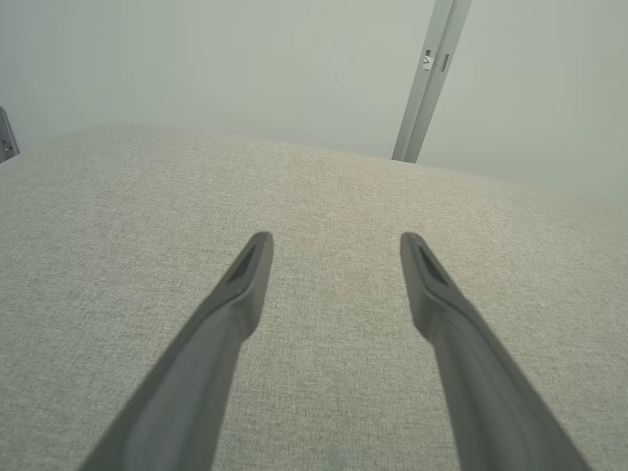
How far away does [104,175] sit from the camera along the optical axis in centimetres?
32.6

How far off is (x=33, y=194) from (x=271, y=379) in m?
0.283

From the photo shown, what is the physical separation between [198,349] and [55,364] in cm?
16.8

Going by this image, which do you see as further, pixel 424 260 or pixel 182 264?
pixel 182 264

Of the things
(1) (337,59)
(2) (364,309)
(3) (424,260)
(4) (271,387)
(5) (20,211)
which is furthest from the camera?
(1) (337,59)

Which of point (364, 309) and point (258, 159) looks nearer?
point (364, 309)

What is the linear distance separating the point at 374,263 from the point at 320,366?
101 millimetres

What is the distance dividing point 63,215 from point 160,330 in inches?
6.13

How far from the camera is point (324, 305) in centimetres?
22.7

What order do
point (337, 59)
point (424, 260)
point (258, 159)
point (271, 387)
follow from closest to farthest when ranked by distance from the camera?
point (424, 260) < point (271, 387) < point (258, 159) < point (337, 59)

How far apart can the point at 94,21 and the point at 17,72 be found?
254 millimetres

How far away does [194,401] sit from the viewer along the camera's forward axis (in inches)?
2.46

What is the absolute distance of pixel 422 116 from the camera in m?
0.737

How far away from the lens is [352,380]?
0.191 metres

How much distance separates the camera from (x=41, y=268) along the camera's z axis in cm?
22.3

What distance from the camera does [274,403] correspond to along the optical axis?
177mm

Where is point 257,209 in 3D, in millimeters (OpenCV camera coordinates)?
(-53, -25, 303)

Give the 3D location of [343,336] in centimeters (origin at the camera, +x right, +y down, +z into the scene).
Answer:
(2.0, 6.6, 21.1)

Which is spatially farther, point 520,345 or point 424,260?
point 520,345

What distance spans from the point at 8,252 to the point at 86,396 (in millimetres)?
141

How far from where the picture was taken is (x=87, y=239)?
0.249 metres

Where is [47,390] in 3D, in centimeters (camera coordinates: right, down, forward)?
(-14.0, 8.1, 16.7)

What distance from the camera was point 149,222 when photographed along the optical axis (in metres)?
0.272
